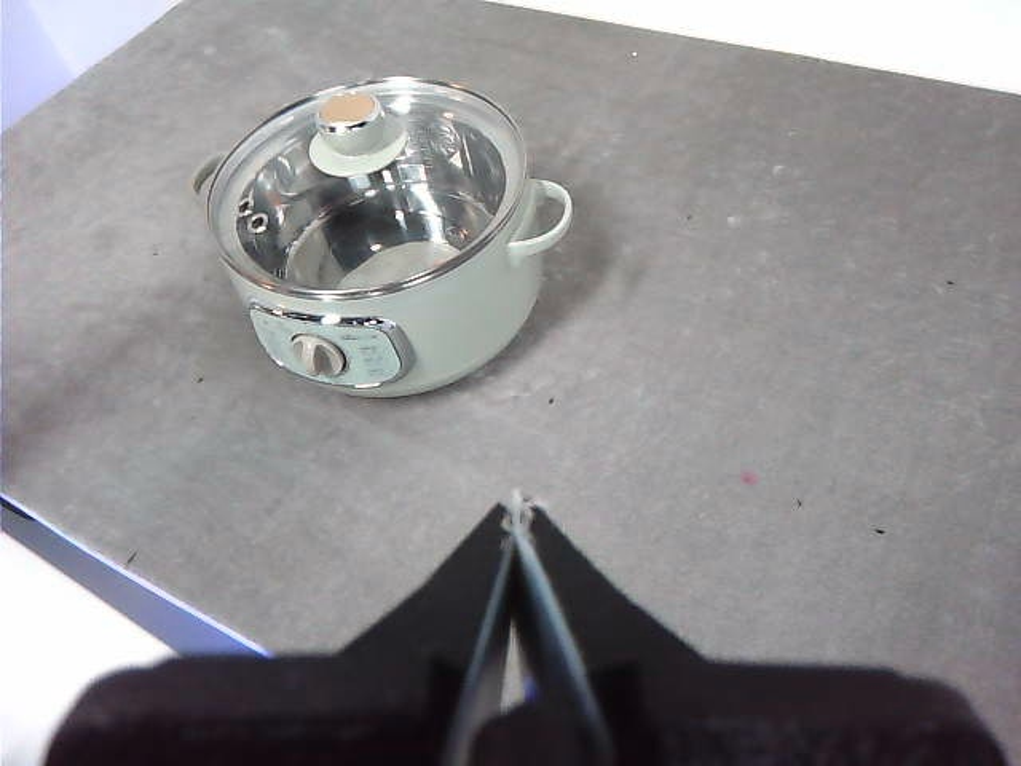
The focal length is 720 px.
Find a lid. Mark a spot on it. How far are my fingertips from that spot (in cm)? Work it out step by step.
Where the fingertips would meet: pixel (522, 519), depth: about 13.4 cm
Lid: pixel (370, 187), depth: about 60.1 cm
Forward = object depth - fingertip depth = 60.1 - 13.4 = 46.7 cm
Right of the fingertips: about -12.7 cm
Down from the fingertips: about -18.7 cm
Distance = sqrt(forward^2 + right^2 + down^2) = sqrt(46.7^2 + (-12.7)^2 + (-18.7)^2) = 51.9 cm
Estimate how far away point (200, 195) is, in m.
0.561
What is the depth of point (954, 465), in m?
0.499
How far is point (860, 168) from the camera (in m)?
0.672
